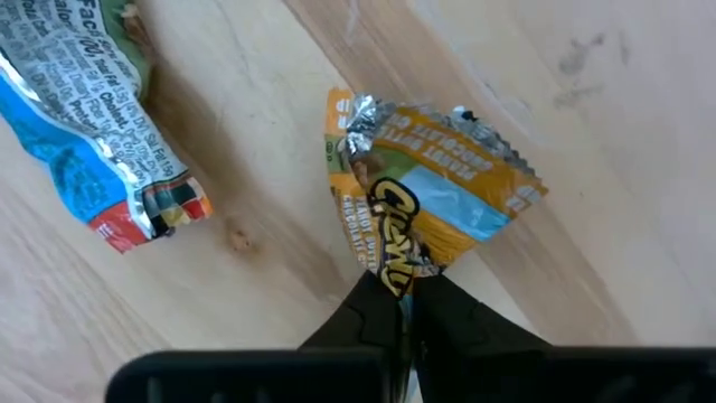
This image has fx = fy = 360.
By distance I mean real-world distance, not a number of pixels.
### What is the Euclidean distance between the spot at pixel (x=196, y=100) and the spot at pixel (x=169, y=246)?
4.1 centimeters

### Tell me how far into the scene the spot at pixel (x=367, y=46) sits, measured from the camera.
9.3 centimeters

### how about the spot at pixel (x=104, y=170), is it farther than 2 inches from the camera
yes

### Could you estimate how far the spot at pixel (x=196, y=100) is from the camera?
9.4 centimeters

